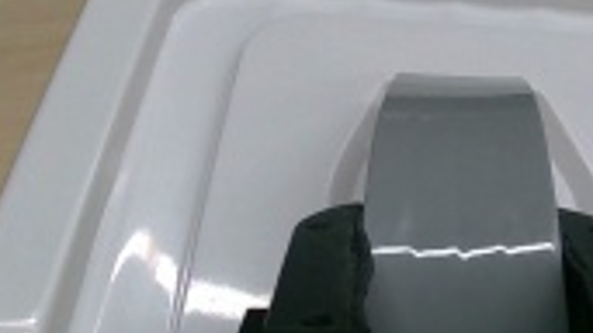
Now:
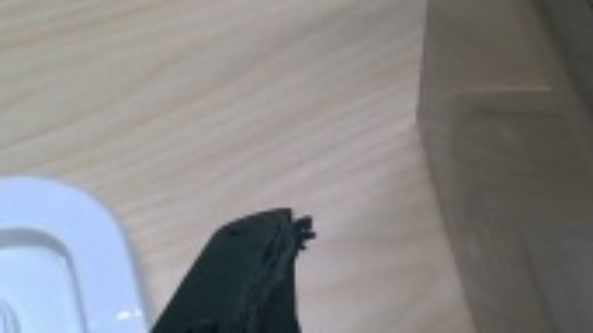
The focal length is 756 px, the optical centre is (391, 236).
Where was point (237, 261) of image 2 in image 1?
on the gripper
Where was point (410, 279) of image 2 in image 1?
out of view
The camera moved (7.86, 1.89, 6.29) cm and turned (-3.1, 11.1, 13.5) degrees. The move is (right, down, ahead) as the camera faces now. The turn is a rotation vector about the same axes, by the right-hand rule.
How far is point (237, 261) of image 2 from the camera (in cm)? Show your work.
Match in image 1: it moves with the camera, so can't triangulate
Depth ≈ 9.2 cm
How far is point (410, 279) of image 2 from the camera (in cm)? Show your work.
Match in image 1: out of view, so can't triangulate
Depth ≈ 24.8 cm
